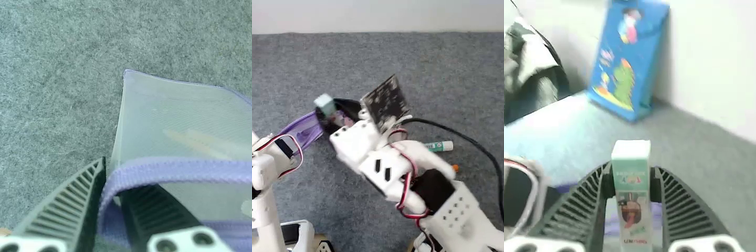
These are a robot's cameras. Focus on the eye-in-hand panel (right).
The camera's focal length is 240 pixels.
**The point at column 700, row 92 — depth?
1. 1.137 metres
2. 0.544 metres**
2. 0.544 metres

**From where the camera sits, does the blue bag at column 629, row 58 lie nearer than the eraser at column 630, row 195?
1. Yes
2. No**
2. No

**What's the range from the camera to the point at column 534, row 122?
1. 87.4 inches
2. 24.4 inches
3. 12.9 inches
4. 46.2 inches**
2. 24.4 inches

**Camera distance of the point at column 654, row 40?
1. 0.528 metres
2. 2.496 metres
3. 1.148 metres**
1. 0.528 metres

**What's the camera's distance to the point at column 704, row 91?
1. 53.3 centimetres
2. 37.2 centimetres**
1. 53.3 centimetres

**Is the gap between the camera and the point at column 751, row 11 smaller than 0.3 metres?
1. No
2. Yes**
1. No

